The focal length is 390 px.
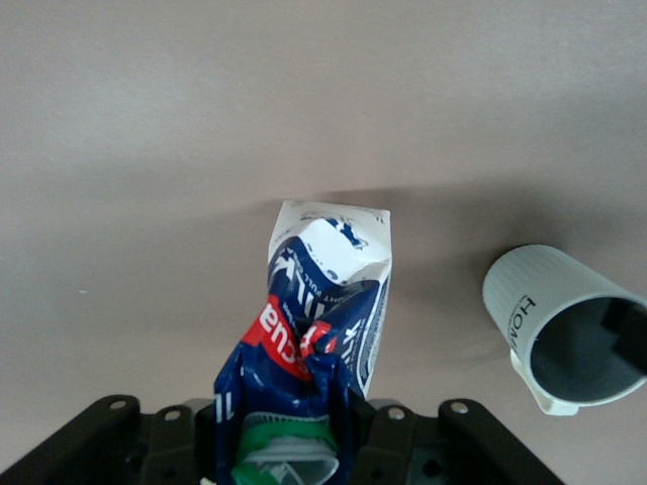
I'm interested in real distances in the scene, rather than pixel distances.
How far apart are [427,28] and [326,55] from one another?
0.072 meters

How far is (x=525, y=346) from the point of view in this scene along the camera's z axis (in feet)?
0.803

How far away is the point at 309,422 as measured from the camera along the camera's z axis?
114mm

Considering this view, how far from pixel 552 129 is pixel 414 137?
0.328ft

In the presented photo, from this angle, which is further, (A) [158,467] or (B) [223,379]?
(B) [223,379]

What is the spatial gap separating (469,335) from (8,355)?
1.499 ft

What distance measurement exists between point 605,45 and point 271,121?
0.239 metres

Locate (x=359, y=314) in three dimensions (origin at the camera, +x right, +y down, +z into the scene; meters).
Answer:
(0.011, 0.024, 0.138)

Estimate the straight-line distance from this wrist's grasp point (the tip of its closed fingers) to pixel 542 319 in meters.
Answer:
0.158

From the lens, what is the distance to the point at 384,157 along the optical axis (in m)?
0.302

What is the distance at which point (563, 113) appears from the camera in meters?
0.282

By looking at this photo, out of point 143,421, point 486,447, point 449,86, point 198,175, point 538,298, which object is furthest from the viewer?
point 198,175

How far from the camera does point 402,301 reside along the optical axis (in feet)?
1.122

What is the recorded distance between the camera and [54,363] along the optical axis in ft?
1.302

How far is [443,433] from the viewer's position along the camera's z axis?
104 millimetres

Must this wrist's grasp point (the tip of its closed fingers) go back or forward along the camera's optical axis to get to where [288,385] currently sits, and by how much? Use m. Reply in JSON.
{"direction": "back", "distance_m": 0.047}

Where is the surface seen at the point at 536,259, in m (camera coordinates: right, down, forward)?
(0.153, 0.009, 0.284)

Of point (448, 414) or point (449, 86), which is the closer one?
point (448, 414)

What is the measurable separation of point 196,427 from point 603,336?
285mm

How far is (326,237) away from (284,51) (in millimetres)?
180

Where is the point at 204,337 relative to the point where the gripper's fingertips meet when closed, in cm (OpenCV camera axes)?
(-10.5, 2.4, 20.7)

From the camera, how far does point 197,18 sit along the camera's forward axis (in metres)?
0.280

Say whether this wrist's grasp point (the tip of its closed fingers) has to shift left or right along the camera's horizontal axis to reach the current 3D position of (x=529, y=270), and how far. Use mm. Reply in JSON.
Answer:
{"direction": "right", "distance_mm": 154}

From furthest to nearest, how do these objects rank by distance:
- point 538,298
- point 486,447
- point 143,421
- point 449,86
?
point 449,86
point 538,298
point 143,421
point 486,447

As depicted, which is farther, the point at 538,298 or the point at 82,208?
the point at 82,208

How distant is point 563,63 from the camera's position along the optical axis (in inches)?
10.68

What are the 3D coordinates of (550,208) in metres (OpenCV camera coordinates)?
(0.175, -0.030, 0.305)
